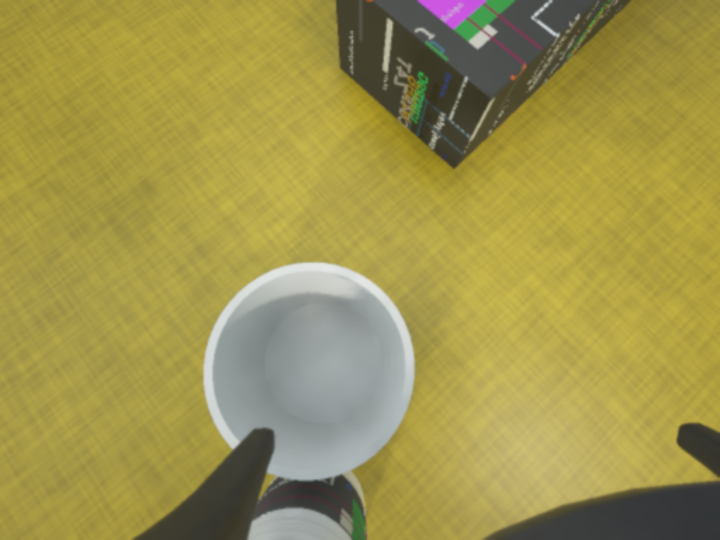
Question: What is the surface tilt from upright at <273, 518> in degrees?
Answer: 0

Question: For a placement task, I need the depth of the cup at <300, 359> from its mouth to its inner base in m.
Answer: 0.049

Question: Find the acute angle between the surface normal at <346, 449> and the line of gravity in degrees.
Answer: 86

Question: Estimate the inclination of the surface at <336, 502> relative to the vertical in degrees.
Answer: 0

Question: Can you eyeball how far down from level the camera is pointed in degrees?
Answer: 77

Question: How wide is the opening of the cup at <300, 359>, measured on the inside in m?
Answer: 0.061

